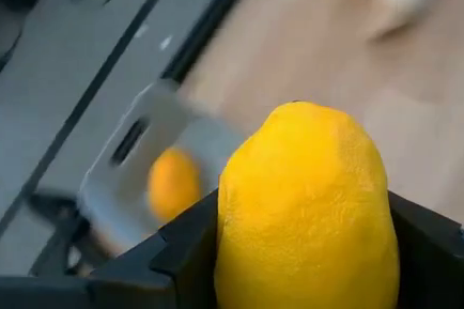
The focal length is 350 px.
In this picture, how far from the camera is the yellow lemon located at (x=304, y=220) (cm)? roughly 7.2 cm
